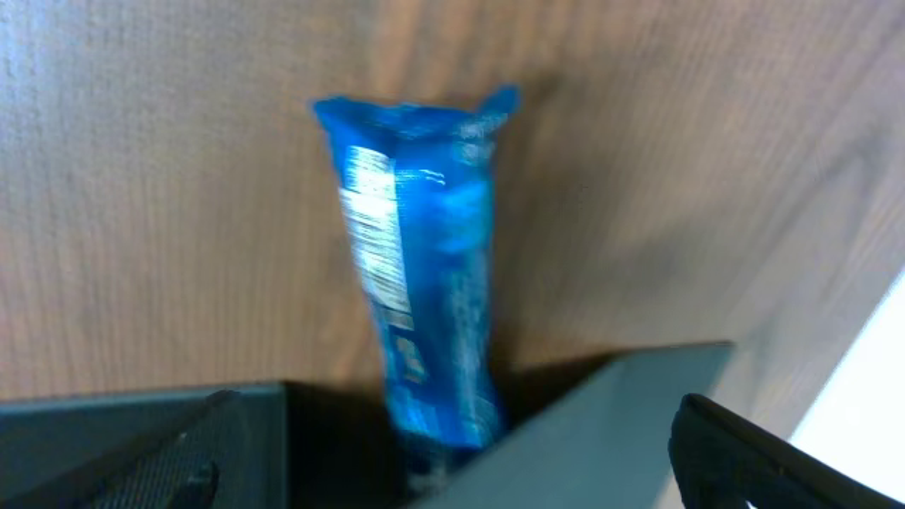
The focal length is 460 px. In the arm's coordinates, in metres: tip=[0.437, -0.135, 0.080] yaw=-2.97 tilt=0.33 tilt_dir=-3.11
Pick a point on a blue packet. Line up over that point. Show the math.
Blue packet: at (410, 149)
Where the gripper would land: (398, 292)
Gap right in the image ~ 0.006 m
Gap up in the image ~ 0.042 m
Image right, in the arm's axes = (cos(yaw), sin(yaw)) = (cos(-2.97), sin(-2.97)) = (-0.985, -0.171)
Image up, in the arm's axes = (-sin(yaw), cos(yaw)) = (0.171, -0.985)
Move = gap right * image right + gap up * image up = 0.006 * (-0.985, -0.171) + 0.042 * (0.171, -0.985) = (0.001, -0.042) m
Target = tip + move = (0.437, -0.135) + (0.001, -0.042) = (0.438, -0.177) m
Distance to move = sqrt(0.001**2 + (-0.042)**2) = 0.042 m
Lined up already (within 0.02 m)? 0.042 >= 0.02, so no
